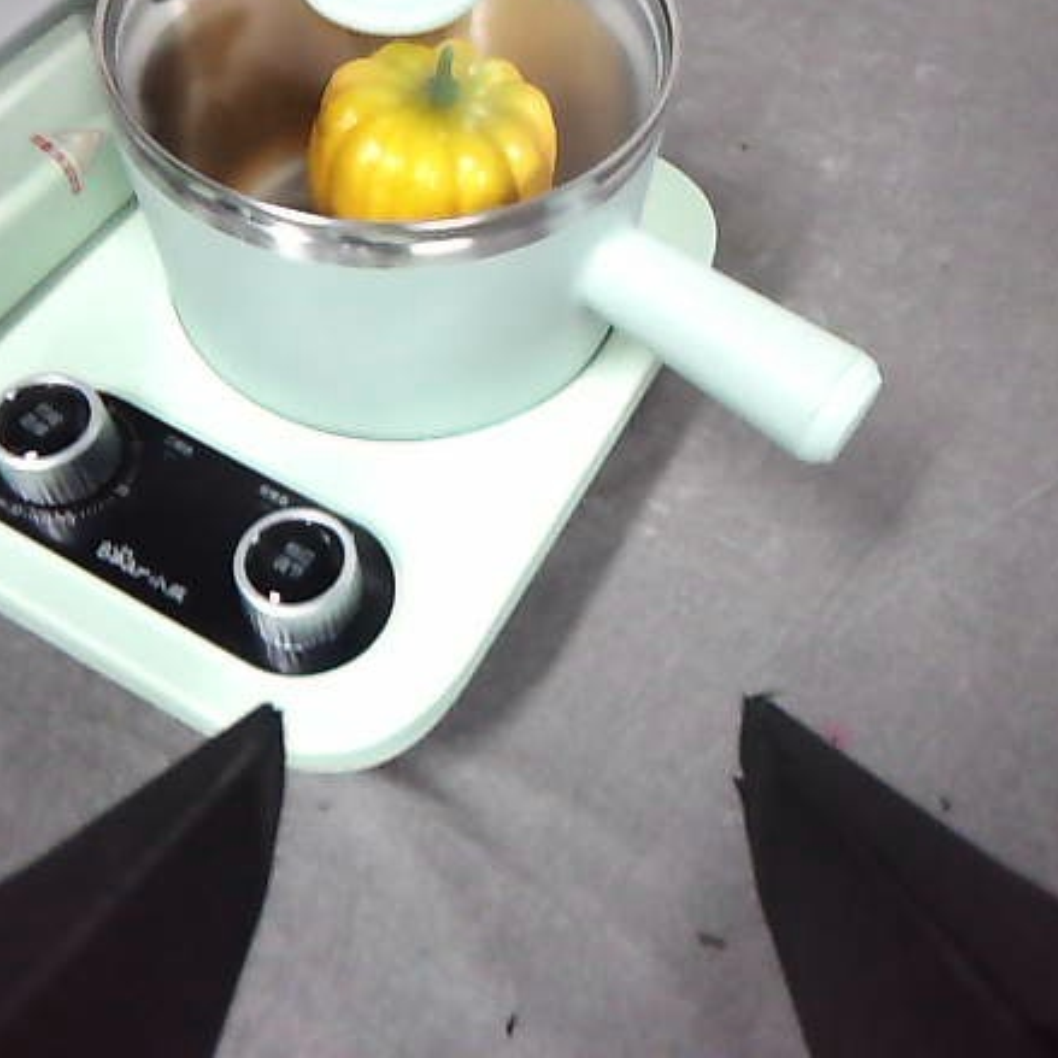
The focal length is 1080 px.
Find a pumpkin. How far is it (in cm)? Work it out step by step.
Pixel: (432, 131)
Edges: (309, 139), (554, 122)
Size in the image = sqrt((554 - 309)^2 + (139 - 122)^2) = 246 px
Real size: about 7.8 cm
Depth = focal length * real size / size in the image = 1080 * 7.8 / 246 = 34.2 cm
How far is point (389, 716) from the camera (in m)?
0.287
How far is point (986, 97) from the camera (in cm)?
52.2
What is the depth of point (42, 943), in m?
0.076
